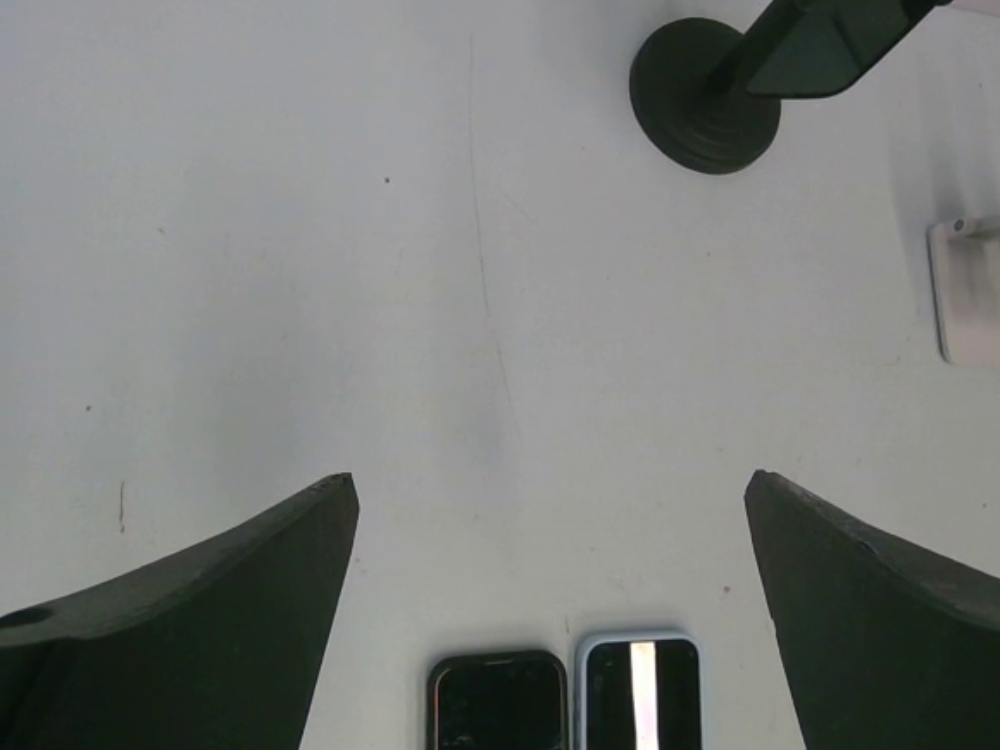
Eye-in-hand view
**Question:** I need to line up with the phone near (500, 733). How far sideways (centimeters)?
**Answer:** left by 2.8 cm

**Question:** How far must you still advance to be level with the phone near (500, 733) (centimeters)?
**Answer:** 0.6 cm

